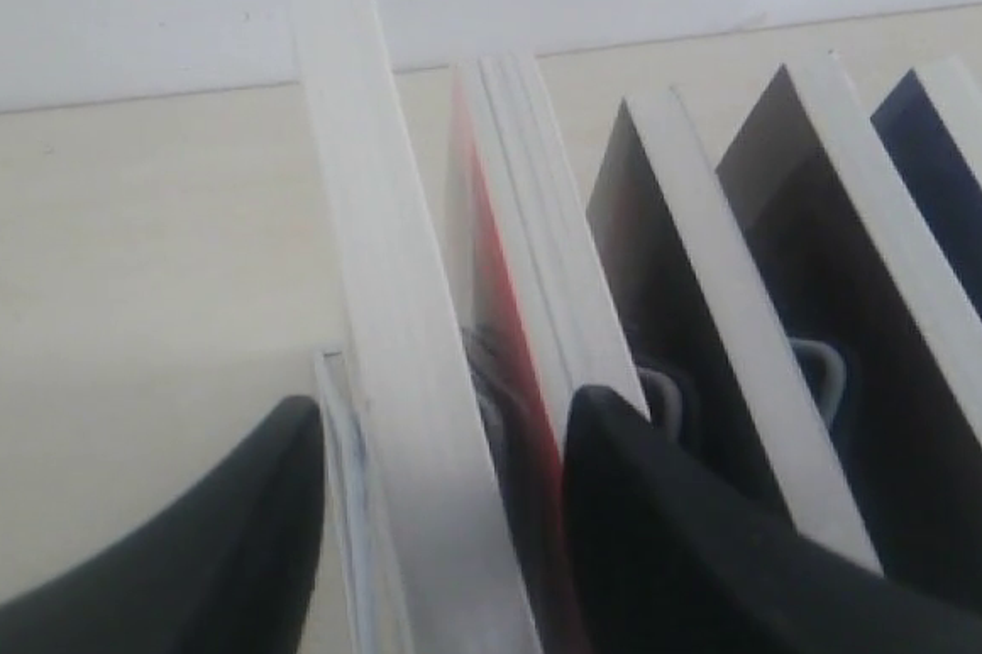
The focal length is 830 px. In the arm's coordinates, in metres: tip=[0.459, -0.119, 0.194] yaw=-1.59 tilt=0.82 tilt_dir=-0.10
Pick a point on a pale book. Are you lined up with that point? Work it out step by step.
Pale book: pixel (400, 410)
Going straight down, the gripper lands at: (452, 500)
Gap right in the image ~ -0.008 m
Gap up in the image ~ 0.014 m
Image right, in the arm's axes = (cos(yaw), sin(yaw)) = (cos(-1.59), sin(-1.59)) = (-0.019, -1.000)
Image up, in the arm's axes = (-sin(yaw), cos(yaw)) = (1.000, -0.019)
Move = gap right * image right + gap up * image up = -0.008 * (-0.019, -1.000) + 0.014 * (1.000, -0.019) = (0.014, 0.008) m
Target = tip + move = (0.459, -0.119) + (0.014, 0.008) = (0.473, -0.111) m
Distance to move = sqrt(0.014**2 + 0.008**2) = 0.016 m
Lined up (within 0.02 m)? 0.016 < 0.02, so yes
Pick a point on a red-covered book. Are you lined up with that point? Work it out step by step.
Red-covered book: pixel (508, 341)
Going straight down, the gripper lands at: (452, 500)
Gap right in the image ~ 0.011 m
Gap up in the image ~ 0.030 m
Image right, in the arm's axes = (cos(yaw), sin(yaw)) = (cos(-1.59), sin(-1.59)) = (-0.019, -1.000)
Image up, in the arm's axes = (-sin(yaw), cos(yaw)) = (1.000, -0.019)
Move = gap right * image right + gap up * image up = 0.011 * (-0.019, -1.000) + 0.030 * (1.000, -0.019) = (0.030, -0.012) m
Target = tip + move = (0.459, -0.119) + (0.030, -0.012) = (0.489, -0.131) m
Distance to move = sqrt(0.030**2 + (-0.012)**2) = 0.032 m
Lined up (within 0.02 m)? 0.032 >= 0.02, so no
